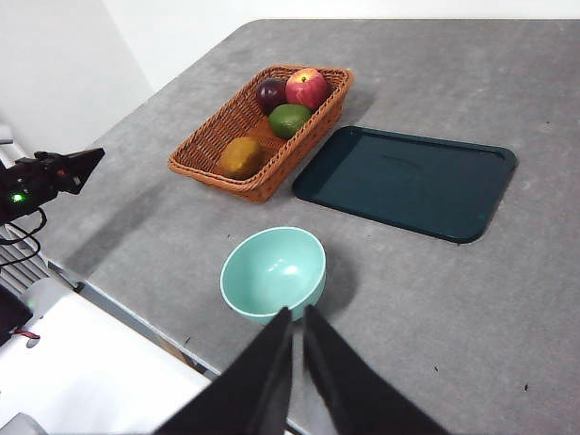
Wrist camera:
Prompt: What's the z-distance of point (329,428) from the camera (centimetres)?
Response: I'd say 8 centimeters.

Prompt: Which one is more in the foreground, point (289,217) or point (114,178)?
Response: Point (289,217) is nearer.

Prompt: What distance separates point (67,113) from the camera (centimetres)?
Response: Roughly 150 centimeters.

